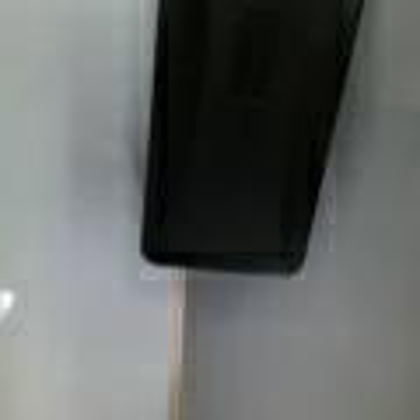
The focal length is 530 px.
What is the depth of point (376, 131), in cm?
18.9
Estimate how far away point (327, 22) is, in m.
0.129
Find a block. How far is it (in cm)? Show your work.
Position in the image: (250, 131)
Endpoints: (153, 125), (331, 139)
Apparent size = √((331 - 153)² + (139 - 125)²) = 179 px
Physical size ≈ 4.7 cm
Distance = focal length × physical size / apparent size = 530 × 4.7 / 179 = 13.9 cm
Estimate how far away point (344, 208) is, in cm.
20.0
